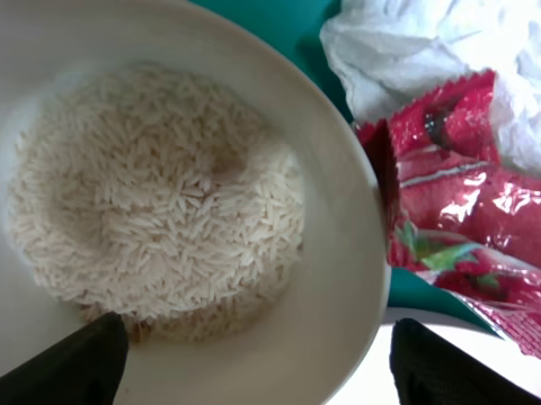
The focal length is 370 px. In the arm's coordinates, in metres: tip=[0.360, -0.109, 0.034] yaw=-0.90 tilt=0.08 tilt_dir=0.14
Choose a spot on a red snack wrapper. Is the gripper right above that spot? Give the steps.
Red snack wrapper: at (485, 225)
Going straight down, the gripper lands at: (254, 297)
Gap right in the image ≈ 0.048 m
Gap up in the image ≈ 0.035 m
Image right, in the arm's axes = (cos(yaw), sin(yaw)) = (cos(-0.90), sin(-0.90)) = (0.622, -0.783)
Image up, in the arm's axes = (-sin(yaw), cos(yaw)) = (0.783, 0.622)
Move = gap right × image right + gap up × image up = 0.048 × (0.622, -0.783) + 0.035 × (0.783, 0.622) = (0.057, -0.016) m
New position = tip + move = (0.360, -0.109) + (0.057, -0.016) = (0.417, -0.125) m
Distance to move = √(0.057² + (-0.016)²) = 0.059 m
Lined up (within 0.02 m)? 0.059 ≥ 0.02, so no
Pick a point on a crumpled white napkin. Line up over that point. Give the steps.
Crumpled white napkin: at (482, 63)
Going straight down, the gripper lands at: (254, 297)
Gap right in the image ≈ 0.050 m
Gap up in the image ≈ 0.066 m
Image right, in the arm's axes = (cos(yaw), sin(yaw)) = (cos(-0.90), sin(-0.90)) = (0.622, -0.783)
Image up, in the arm's axes = (-sin(yaw), cos(yaw)) = (0.783, 0.622)
Move = gap right × image right + gap up × image up = 0.050 × (0.622, -0.783) + 0.066 × (0.783, 0.622) = (0.083, 0.002) m
New position = tip + move = (0.360, -0.109) + (0.083, 0.002) = (0.443, -0.107) m
Distance to move = √(0.083² + 0.002²) = 0.083 m
Lined up to begin with (within 0.02 m)? 0.083 ≥ 0.02, so no
